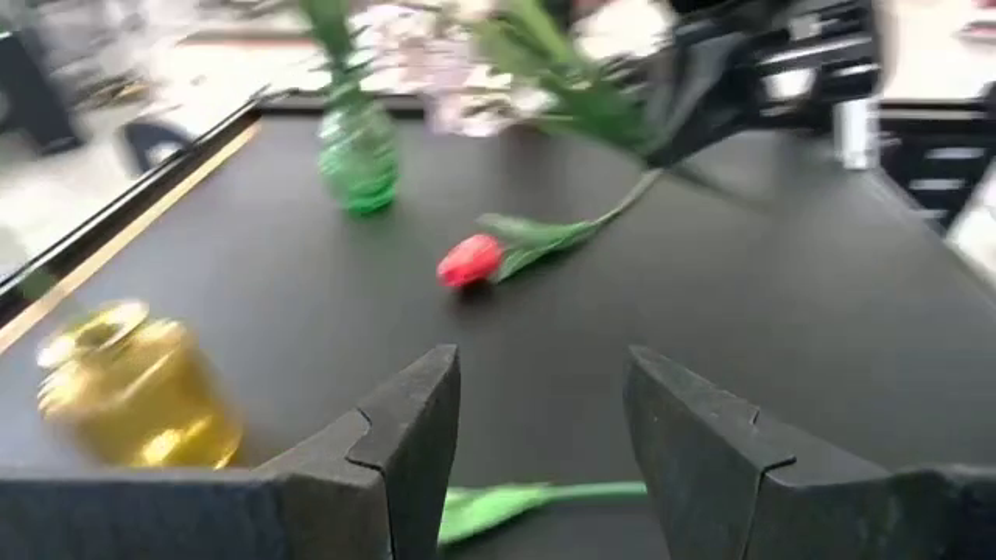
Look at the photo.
Question: How far must the end effector move forward until its tips are level with the green tulip stem at <529, 501>? A rough figure will do.
Answer: ~10 cm

Question: For pointing straight at the green tulip stem at <529, 501>, is the needed shift up or down in the camera frame?
Answer: down

